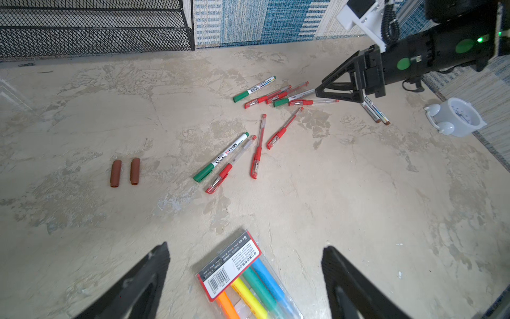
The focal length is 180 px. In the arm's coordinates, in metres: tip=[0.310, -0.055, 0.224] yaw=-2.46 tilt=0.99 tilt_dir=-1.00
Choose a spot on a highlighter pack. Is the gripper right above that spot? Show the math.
Highlighter pack: pixel (239, 281)
Where the gripper would land: (222, 261)
Error right in the picture ≈ 0.027 m
Error up in the picture ≈ -0.024 m
Picture right, in the arm's axes = (cos(yaw), sin(yaw)) = (cos(-2.46), sin(-2.46)) = (-0.777, -0.630)
Picture up, in the arm's axes = (-sin(yaw), cos(yaw)) = (0.630, -0.777)
Move = error right × picture right + error up × picture up = 0.027 × (-0.777, -0.630) + (-0.024) × (0.630, -0.777) = (-0.036, 0.002) m
New position = tip + move = (0.310, -0.055) + (-0.036, 0.002) = (0.274, -0.053) m
Distance to move = √((-0.036)² + 0.002²) = 0.036 m
Lined up (within 0.02 m)? 0.036 ≥ 0.02, so no
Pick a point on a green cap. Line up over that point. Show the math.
Green cap: pixel (199, 177)
Where the gripper would land: (222, 261)
Error right in the picture ≈ -0.047 m
Error up in the picture ≈ 0.122 m
Picture right, in the arm's axes = (cos(yaw), sin(yaw)) = (cos(-2.46), sin(-2.46)) = (-0.777, -0.630)
Picture up, in the arm's axes = (-sin(yaw), cos(yaw)) = (0.630, -0.777)
Move = error right × picture right + error up × picture up = -0.047 × (-0.777, -0.630) + 0.122 × (0.630, -0.777) = (0.113, -0.065) m
New position = tip + move = (0.310, -0.055) + (0.113, -0.065) = (0.423, -0.120) m
Distance to move = √(0.113² + (-0.065)²) = 0.130 m
Lined up before moving (within 0.02 m)? 0.130 ≥ 0.02, so no
